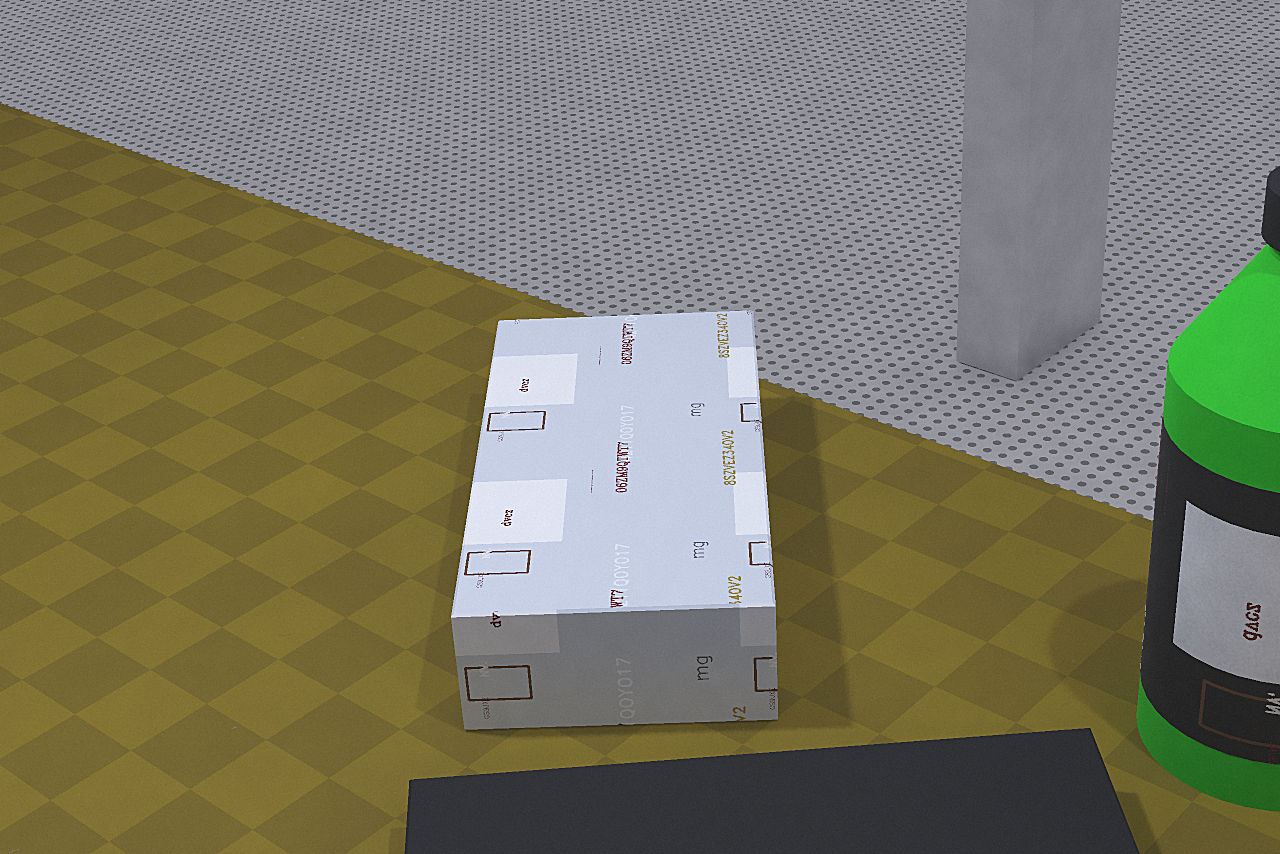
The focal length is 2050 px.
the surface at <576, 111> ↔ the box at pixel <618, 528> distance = 2.70 metres
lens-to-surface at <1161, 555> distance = 0.51 metres
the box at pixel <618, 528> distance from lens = 0.57 metres
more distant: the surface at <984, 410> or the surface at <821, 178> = the surface at <821, 178>
